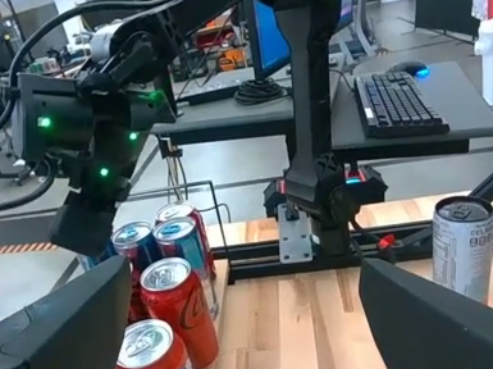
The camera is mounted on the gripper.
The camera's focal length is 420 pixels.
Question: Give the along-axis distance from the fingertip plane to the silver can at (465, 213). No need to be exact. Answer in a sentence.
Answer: The forward offset of the silver can at (465, 213) from the gripper's fingertips along the gripper's axis is 31 centimeters.

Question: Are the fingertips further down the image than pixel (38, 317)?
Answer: No.

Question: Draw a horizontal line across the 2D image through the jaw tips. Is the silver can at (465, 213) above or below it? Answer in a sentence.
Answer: The silver can at (465, 213) appears above the jaw tips in the 2D image.

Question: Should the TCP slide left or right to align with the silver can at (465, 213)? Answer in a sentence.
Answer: To grasp the silver can at (465, 213), the jaws have to slide right.

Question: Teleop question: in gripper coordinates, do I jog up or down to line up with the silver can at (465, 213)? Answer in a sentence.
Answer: To aim directly at the silver can at (465, 213), the end effector must shift, in its own frame, down.

